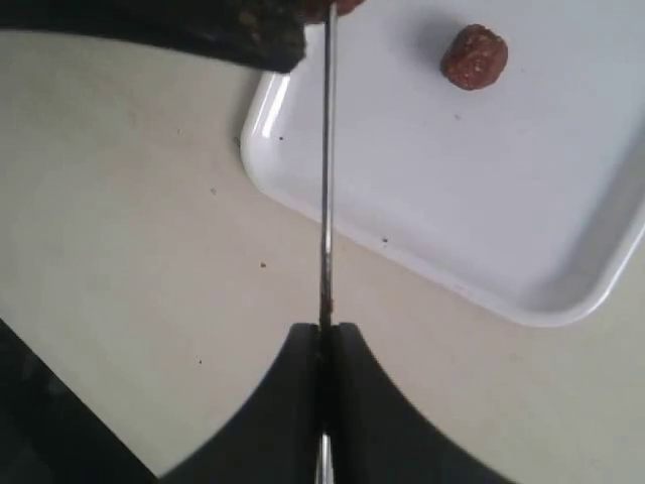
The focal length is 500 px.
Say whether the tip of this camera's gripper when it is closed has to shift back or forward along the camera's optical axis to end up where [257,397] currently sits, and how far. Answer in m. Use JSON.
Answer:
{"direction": "back", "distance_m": 0.037}

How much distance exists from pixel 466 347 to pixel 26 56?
0.345m

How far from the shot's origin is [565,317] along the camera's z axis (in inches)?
8.51

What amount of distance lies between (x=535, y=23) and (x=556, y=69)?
0.022 metres

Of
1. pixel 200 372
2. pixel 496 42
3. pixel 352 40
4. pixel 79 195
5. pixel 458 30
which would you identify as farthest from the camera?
pixel 79 195

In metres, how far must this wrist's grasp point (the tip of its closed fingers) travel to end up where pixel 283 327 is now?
0.166

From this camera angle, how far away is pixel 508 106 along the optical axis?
0.744ft

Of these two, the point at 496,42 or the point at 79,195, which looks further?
the point at 79,195

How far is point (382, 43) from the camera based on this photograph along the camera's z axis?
248 millimetres

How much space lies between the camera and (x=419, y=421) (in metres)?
0.077

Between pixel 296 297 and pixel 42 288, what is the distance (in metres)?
0.202

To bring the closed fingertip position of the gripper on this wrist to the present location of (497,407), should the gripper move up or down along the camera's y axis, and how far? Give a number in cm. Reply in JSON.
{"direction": "down", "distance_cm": 5.5}

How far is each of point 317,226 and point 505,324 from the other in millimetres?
105

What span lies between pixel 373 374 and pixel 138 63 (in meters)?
0.283

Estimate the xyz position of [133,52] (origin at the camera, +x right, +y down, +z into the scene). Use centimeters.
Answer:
(-11.7, -10.6, 31.3)

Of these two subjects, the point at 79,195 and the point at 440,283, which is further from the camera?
the point at 79,195

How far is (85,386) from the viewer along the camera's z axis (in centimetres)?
34.8

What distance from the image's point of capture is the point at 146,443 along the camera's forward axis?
328 millimetres

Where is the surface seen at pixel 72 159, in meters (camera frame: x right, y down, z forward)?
(-0.168, -0.042, 0.339)

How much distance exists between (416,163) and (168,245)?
0.163 metres

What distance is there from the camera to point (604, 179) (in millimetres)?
214

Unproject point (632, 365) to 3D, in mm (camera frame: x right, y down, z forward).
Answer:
(134, 62, 215)

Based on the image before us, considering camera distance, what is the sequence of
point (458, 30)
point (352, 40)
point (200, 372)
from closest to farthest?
point (458, 30) < point (352, 40) < point (200, 372)

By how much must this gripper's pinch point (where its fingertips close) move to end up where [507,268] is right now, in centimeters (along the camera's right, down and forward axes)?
(8.5, -1.2, 11.1)

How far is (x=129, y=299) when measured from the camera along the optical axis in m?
0.327

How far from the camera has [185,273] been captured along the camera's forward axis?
12.10 inches

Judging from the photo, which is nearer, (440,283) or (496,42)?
(496,42)
